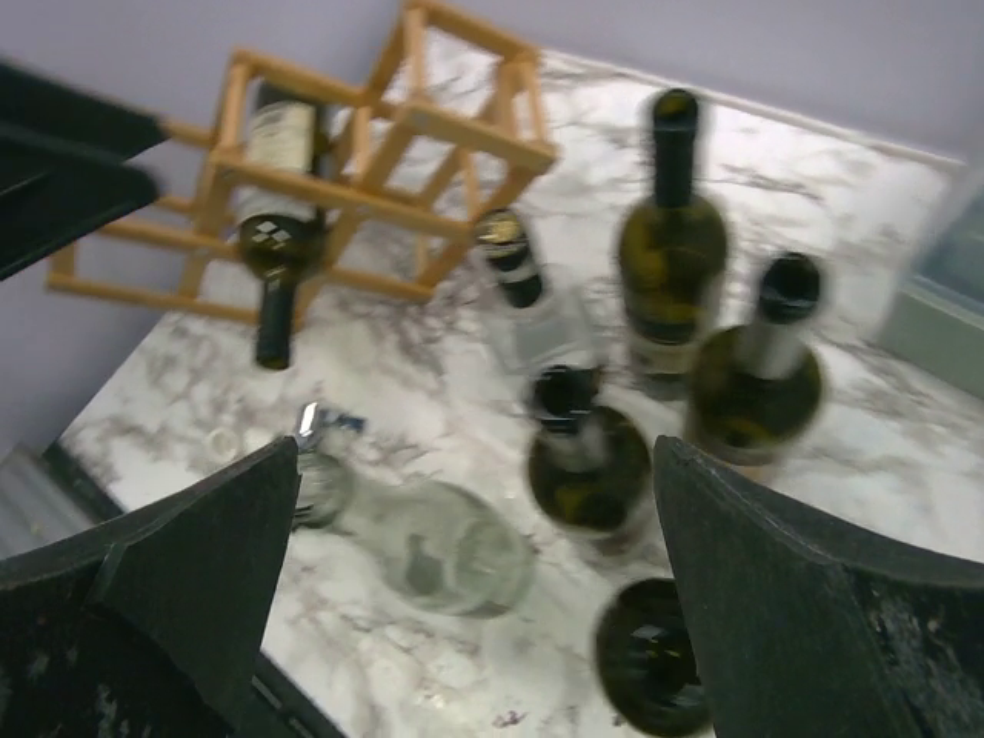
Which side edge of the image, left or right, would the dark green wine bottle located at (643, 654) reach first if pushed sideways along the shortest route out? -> right
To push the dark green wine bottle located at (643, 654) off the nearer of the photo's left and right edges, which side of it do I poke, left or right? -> left
